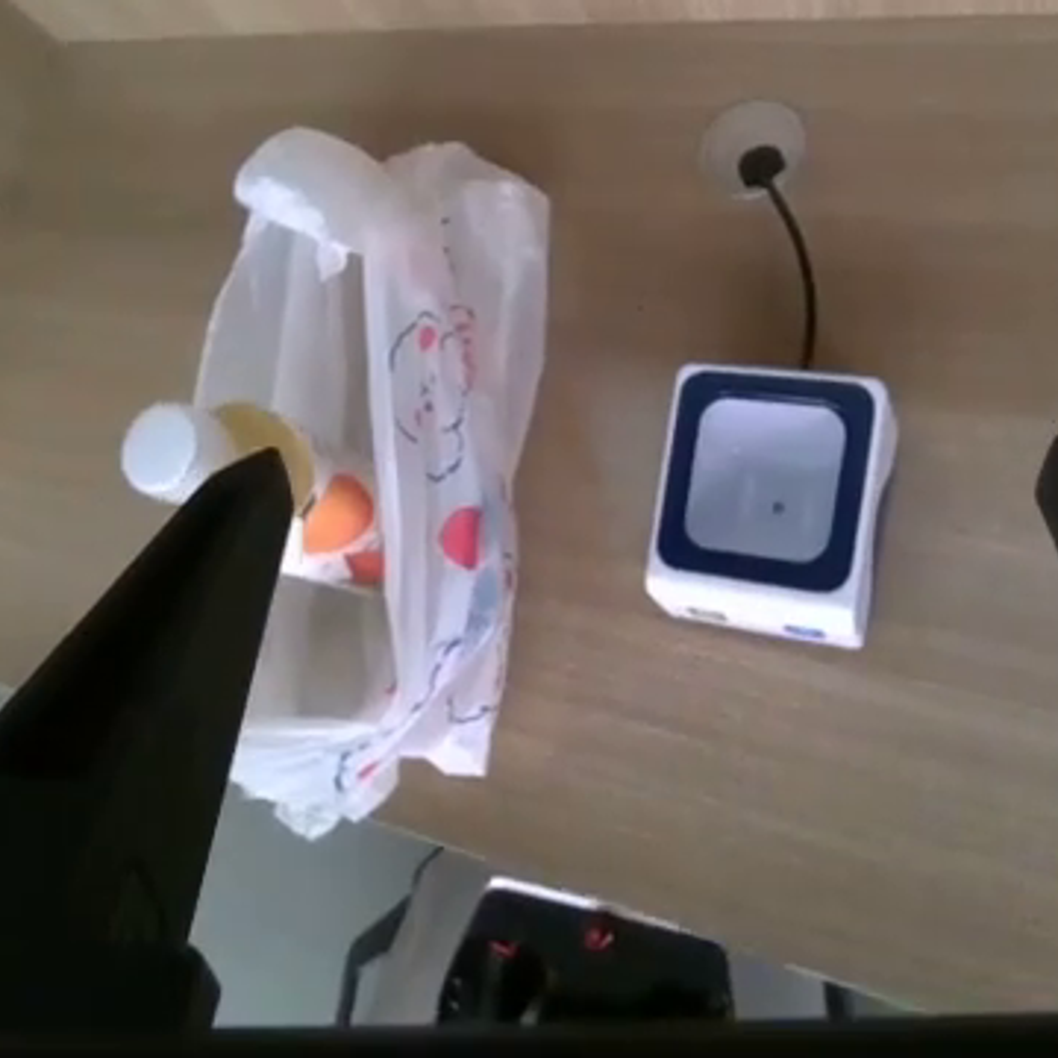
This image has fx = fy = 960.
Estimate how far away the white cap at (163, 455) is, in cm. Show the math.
Real span ≈ 4.2 cm
Endpoints: (130, 483), (212, 416)
Span in the image = √((212 - 130)² + (483 - 416)²) = 106 px
Depth = focal length · real span / span in the image = 960 · 4.2 / 106 = 38.0 cm
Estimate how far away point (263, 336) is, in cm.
50.9
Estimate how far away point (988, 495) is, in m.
0.43
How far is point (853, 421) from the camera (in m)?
0.40
